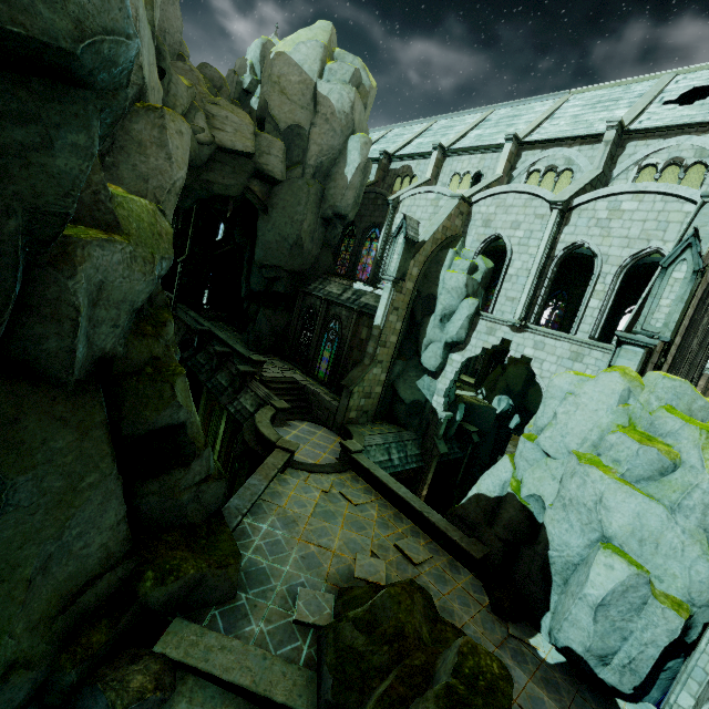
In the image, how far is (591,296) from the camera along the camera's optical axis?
1692cm

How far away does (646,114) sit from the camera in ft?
64.8

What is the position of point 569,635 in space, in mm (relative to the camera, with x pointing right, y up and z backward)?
(5760, -7507, -9477)

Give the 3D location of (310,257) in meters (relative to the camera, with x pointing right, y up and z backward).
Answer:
(-3.28, 7.27, -26.58)

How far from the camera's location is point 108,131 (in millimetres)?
6082

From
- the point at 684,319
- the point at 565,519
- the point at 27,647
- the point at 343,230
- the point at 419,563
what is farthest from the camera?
the point at 343,230

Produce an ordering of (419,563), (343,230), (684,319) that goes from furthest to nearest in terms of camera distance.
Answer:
(343,230)
(684,319)
(419,563)

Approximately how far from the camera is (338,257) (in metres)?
31.2

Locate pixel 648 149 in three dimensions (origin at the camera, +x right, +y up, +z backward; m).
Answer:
(15.39, 10.75, -18.55)

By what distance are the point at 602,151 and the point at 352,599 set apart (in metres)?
24.2

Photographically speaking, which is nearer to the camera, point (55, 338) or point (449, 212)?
point (55, 338)

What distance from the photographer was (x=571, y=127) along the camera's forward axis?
2217cm

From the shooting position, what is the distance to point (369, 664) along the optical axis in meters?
7.05

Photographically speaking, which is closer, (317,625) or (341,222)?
(317,625)

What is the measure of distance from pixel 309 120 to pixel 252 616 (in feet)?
89.1

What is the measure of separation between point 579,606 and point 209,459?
34.7 feet

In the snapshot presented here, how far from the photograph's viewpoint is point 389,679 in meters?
6.52

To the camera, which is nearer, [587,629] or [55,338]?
[55,338]

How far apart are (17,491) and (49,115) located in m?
6.00

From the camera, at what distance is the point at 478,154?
83.9ft

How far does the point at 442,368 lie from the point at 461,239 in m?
8.03

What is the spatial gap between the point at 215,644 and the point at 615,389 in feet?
42.9

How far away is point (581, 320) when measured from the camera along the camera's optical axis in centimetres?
1711
